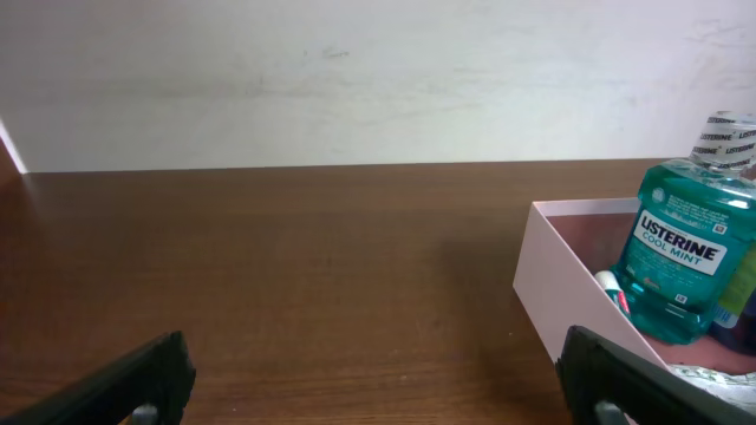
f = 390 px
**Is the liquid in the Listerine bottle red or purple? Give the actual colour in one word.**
Teal

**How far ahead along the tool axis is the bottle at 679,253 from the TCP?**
16.4 centimeters

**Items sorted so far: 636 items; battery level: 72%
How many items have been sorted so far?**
So far, 636 items have been sorted.

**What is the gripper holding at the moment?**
The gripper isn't holding anything; its jaws are open and empty.

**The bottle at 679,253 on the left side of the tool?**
No

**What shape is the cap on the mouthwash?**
Roughly cylindrical

